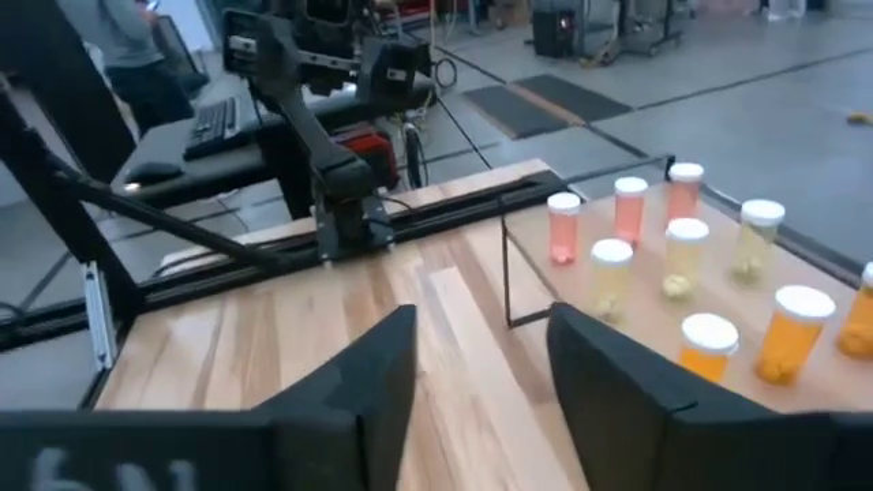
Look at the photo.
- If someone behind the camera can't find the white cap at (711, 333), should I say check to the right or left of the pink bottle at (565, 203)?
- Right.
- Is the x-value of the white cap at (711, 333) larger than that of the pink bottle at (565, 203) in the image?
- Yes.
